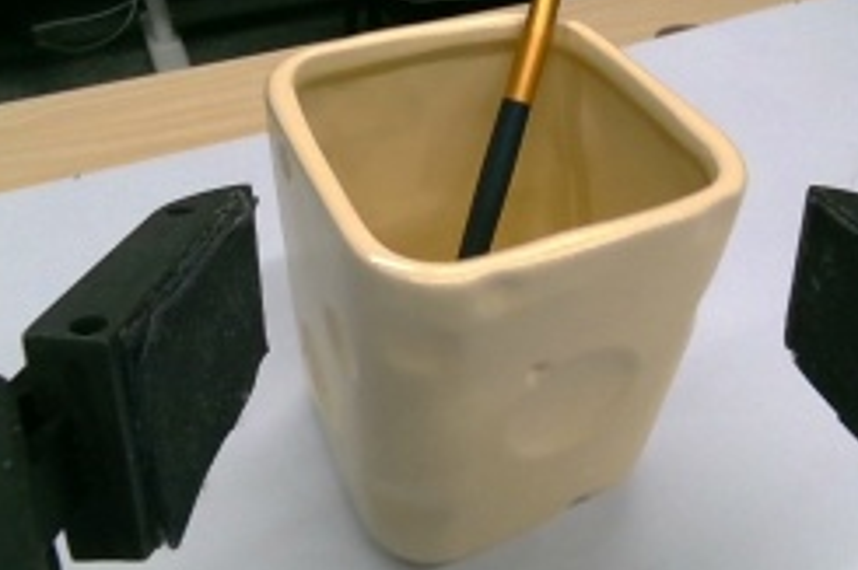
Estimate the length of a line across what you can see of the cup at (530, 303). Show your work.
Actual span ≈ 12.4 cm
Endpoints: (482, 17), (564, 503)
Span in pixels = √((564 − 482)² + (503 − 17)²) = 493 px
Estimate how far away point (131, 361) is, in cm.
6.9
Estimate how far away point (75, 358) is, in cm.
6.7
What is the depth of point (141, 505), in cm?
7.2
